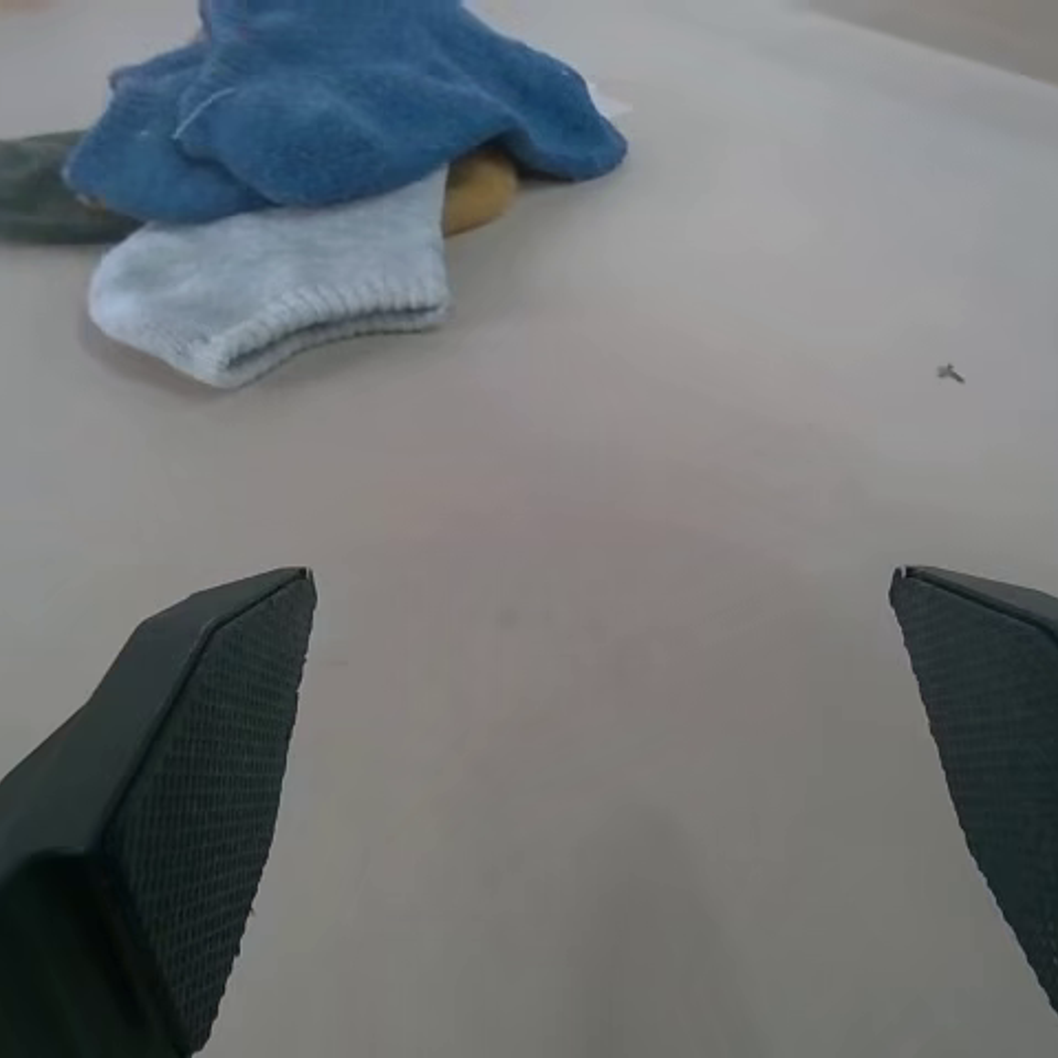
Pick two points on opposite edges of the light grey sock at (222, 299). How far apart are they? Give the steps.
True size ≈ 9.4 cm
Edges: (95, 324), (444, 256)
Apparent size = √((444 - 95)² + (324 - 256)²) = 356 px
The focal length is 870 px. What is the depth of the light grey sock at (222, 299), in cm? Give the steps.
Depth = focal length · true size / apparent size = 870 · 9.4 / 356 = 23.0 cm
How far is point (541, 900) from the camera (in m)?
0.126
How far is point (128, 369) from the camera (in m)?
0.221
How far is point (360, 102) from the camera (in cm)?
26.1
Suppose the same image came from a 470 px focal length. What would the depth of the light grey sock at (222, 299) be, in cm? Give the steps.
Depth = focal length · true size / apparent size = 470 · 9.4 / 356 = 12.4 cm
